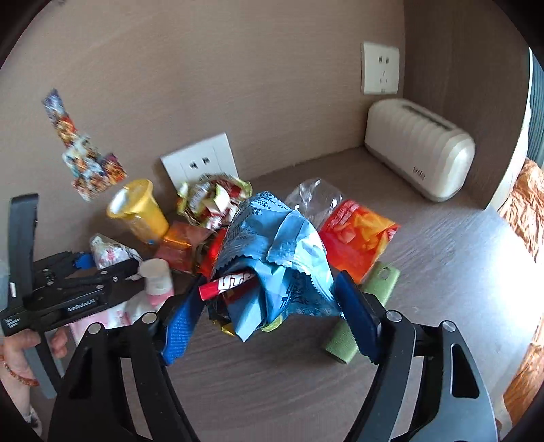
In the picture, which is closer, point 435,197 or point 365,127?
point 435,197

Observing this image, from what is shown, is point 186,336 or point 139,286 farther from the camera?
point 139,286

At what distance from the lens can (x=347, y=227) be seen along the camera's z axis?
167mm

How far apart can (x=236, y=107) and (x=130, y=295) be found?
254mm

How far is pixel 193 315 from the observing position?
8.8 centimetres

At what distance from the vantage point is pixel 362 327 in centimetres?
7.3

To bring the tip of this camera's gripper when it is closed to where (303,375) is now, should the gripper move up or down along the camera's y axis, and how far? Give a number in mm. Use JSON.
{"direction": "down", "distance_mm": 83}

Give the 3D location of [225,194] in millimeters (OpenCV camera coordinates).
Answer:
(-46, -30, 212)

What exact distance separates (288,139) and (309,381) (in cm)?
28.0

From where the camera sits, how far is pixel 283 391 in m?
0.12

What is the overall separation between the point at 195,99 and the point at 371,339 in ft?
0.83

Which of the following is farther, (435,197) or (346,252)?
(435,197)

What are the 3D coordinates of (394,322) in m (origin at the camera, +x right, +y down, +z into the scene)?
(0.048, 0.038, 0.063)

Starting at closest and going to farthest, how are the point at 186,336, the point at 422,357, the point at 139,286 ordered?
the point at 186,336 → the point at 422,357 → the point at 139,286

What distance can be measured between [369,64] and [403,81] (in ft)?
0.29

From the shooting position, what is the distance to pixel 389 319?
0.07m

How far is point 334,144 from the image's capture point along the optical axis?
0.995 feet

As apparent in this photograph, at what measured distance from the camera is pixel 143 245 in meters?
0.25

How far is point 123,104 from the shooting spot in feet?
0.52

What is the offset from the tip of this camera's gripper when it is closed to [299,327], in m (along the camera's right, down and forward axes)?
(0.023, 0.051, 0.030)

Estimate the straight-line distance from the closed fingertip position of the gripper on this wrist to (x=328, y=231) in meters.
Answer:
0.07

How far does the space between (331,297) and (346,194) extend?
187mm

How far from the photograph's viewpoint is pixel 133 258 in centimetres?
18.4

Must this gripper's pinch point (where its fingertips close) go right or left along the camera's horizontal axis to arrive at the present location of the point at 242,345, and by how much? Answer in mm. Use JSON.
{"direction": "left", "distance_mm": 25}

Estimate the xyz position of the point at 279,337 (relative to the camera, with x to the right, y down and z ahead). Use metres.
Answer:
(0.008, 0.095, 0.156)

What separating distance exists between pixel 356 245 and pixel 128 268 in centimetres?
21.7

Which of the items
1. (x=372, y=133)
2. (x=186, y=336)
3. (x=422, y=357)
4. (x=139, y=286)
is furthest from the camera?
(x=372, y=133)
